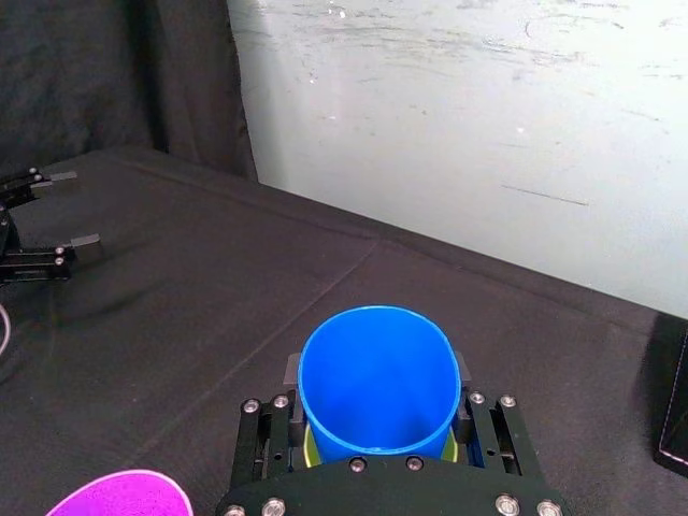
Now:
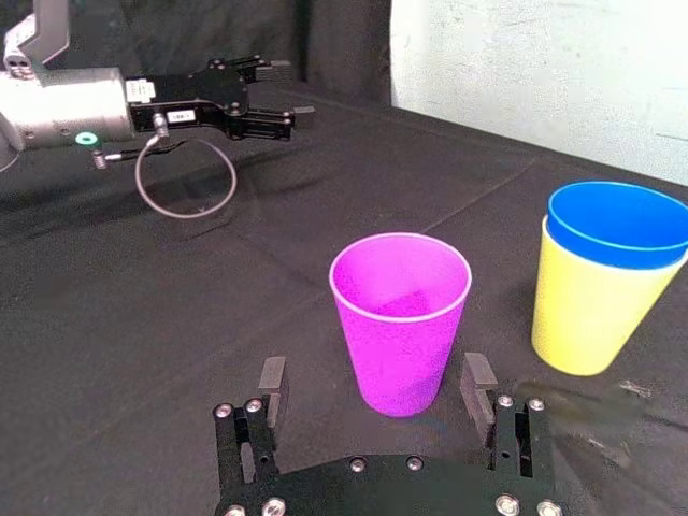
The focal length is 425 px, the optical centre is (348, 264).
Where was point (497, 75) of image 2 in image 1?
[356, 131]
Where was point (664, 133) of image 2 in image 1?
[509, 186]
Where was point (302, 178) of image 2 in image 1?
[119, 295]
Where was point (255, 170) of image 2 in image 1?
[64, 286]
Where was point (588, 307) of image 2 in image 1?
out of view
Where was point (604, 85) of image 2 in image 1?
[452, 141]
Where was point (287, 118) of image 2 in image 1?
[60, 256]
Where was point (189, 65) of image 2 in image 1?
[6, 144]
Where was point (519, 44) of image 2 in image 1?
[371, 102]
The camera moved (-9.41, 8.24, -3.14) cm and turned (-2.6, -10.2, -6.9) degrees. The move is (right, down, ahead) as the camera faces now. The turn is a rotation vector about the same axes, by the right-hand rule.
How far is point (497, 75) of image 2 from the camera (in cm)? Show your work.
In image 1: (356, 131)
Lens distortion: small
Without the rotation = (356, 131) rotated by (2.6, 10.2, 6.9) degrees = (451, 113)
Shift in x = 451 - 497 = -46 px
Pixels from centre = 451 - 348 = 103 px
Depth = (focal length · move right - pixels from centre · move ahead) / shift = (425 · (-9.41) - 103 · (-3.14)) / (-46) = (-3999.25 - (-323.42)) / (-46) = -3675.83 / (-46) = 79.9 cm
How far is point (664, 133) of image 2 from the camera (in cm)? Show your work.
In image 1: (509, 186)
Lens distortion: small
Without the rotation = (509, 186) rotated by (2.6, 10.2, 6.9) degrees = (615, 185)
Shift in y = 185 - 133 = 52 px
Pixels from centre = 185 - 264 = -79 px
Depth = (focal length · move down - pixels from centre · move ahead) / shift = (425 · 8.24 - (-79) · (-3.14)) / 52 = (3502 - 248.06) / 52 = 3253.94 / 52 = 62.6 cm
